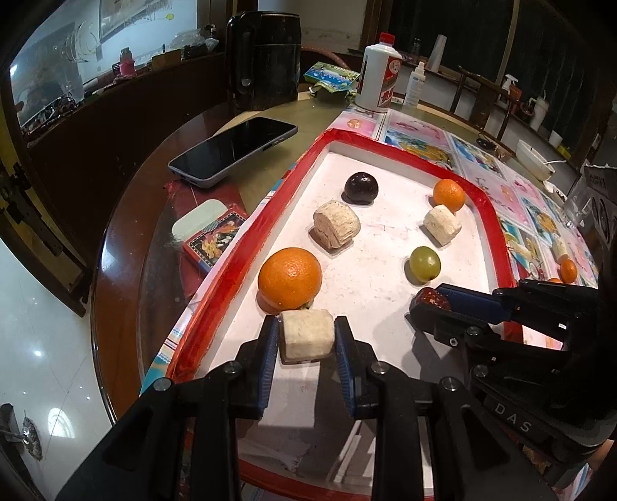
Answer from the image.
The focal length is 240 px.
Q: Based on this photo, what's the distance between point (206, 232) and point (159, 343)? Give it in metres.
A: Close to 0.096 metres.
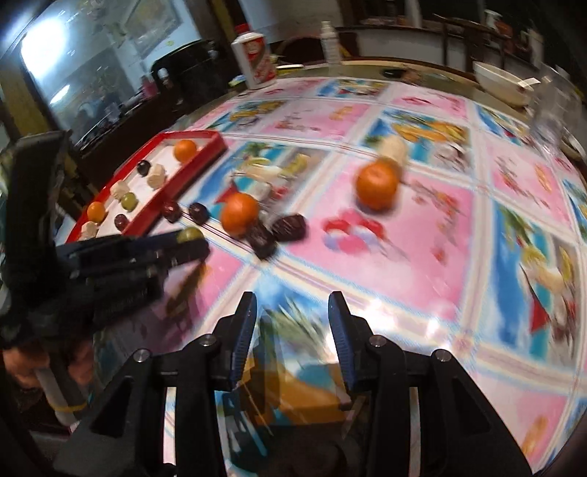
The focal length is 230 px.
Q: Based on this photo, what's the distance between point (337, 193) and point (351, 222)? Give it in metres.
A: Close to 0.033 metres.
